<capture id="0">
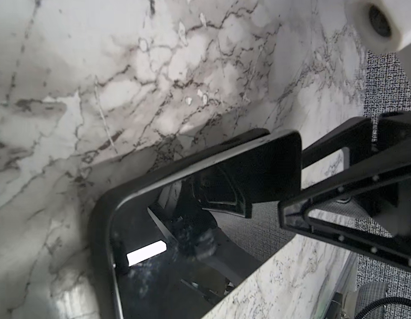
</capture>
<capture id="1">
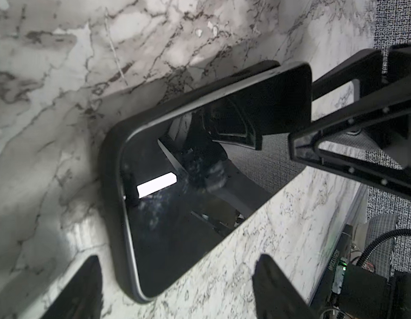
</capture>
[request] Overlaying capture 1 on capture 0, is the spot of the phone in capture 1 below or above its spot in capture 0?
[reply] above
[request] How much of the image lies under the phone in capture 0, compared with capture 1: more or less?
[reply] less
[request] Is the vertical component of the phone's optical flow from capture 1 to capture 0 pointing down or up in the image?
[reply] down
